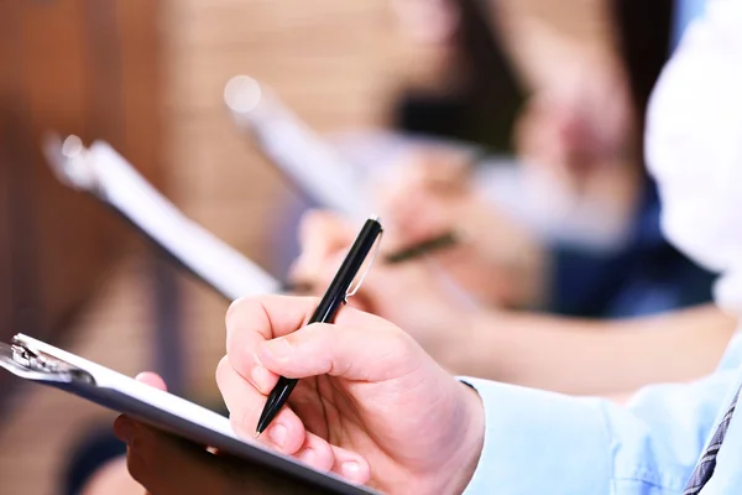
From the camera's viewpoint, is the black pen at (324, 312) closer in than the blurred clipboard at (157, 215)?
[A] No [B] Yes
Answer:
[B]
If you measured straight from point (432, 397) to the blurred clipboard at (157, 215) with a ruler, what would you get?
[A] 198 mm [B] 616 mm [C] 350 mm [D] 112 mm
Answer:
[C]
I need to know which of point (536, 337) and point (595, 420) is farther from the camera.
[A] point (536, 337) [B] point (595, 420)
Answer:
[A]
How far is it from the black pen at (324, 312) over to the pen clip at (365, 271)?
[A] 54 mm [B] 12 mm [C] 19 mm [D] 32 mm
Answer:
[A]
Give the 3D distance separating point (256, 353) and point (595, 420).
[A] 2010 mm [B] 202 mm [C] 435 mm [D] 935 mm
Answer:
[B]
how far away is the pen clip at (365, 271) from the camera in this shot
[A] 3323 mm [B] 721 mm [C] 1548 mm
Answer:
[B]
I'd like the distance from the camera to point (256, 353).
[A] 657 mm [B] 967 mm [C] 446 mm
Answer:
[A]
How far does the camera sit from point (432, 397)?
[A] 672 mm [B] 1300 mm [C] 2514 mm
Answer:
[A]
